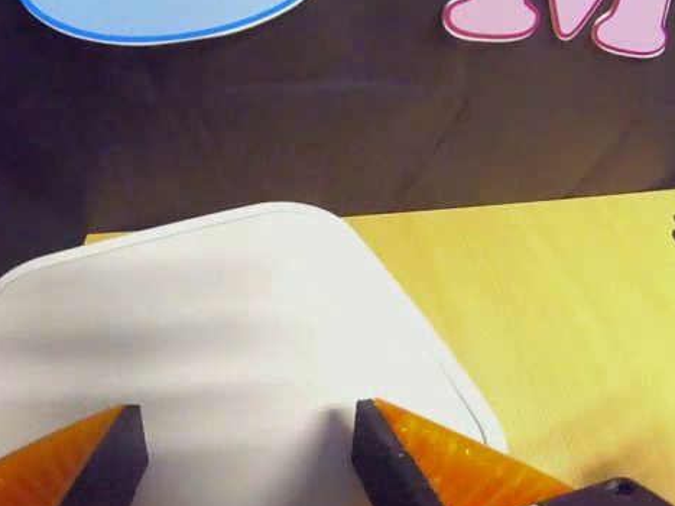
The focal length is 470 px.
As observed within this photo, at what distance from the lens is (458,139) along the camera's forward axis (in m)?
0.56

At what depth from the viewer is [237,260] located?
229mm

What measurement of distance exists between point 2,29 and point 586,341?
792 mm

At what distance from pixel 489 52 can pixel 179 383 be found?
0.47m

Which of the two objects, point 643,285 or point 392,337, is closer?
point 392,337

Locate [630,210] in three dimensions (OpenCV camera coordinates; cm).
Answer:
(57.8, -8.0, 76.7)

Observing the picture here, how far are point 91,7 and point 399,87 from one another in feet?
1.06

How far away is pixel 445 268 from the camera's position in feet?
2.12

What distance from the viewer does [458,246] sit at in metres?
0.68

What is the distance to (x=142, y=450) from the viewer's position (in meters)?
0.15

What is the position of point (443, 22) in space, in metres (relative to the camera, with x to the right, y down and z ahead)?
(0.116, -0.253, 0.400)

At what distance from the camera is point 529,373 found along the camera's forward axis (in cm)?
53.5

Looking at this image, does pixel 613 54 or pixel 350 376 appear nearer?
pixel 350 376

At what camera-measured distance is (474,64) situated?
0.46m

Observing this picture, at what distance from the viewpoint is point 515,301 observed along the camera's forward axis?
0.61m

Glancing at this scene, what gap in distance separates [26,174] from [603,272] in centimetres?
83.6

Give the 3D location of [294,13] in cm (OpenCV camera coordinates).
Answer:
(-3.0, -24.2, 36.3)

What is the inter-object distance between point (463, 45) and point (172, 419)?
461mm

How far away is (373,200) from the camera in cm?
64.8

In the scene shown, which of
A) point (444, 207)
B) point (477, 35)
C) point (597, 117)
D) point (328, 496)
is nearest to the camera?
point (328, 496)

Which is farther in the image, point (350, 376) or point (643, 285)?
point (643, 285)

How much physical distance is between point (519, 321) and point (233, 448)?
1.690ft

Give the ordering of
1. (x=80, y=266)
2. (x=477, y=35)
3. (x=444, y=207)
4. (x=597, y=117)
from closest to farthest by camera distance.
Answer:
1. (x=80, y=266)
2. (x=477, y=35)
3. (x=597, y=117)
4. (x=444, y=207)
